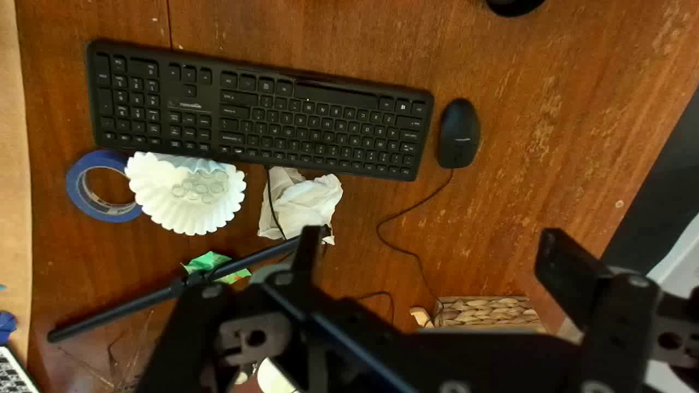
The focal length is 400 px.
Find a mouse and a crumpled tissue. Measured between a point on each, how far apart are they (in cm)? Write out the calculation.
Mouse: pixel (458, 133), depth ~ 58.9 cm
Crumpled tissue: pixel (305, 203), depth ~ 62.4 cm
Gap across the image ~ 25.1 cm
Depth gap = 62.4 - 58.9 = 3.5 cm
Distance = sqrt(gap across the image**2 + depth gap**2) = sqrt(25.1**2 + 3.5**2) = 25.3 cm
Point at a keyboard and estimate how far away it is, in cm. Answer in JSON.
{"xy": [260, 111], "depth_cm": 54.4}
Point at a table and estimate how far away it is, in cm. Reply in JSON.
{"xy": [492, 234], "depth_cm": 73.0}
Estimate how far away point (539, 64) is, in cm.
57.0
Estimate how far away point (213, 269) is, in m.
0.675
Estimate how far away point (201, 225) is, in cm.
60.7
